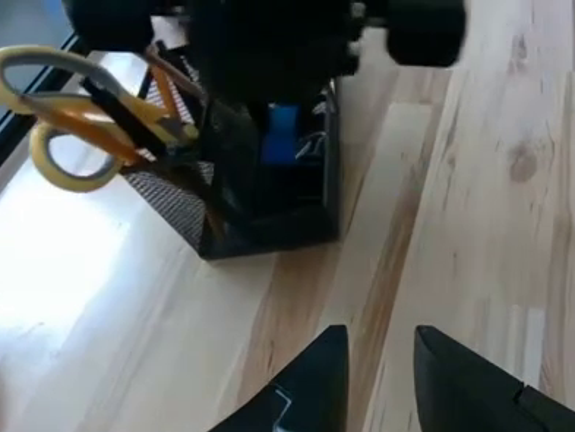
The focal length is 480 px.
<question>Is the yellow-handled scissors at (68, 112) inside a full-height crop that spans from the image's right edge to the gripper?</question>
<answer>No</answer>
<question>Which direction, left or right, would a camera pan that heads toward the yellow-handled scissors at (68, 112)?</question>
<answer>Left</answer>
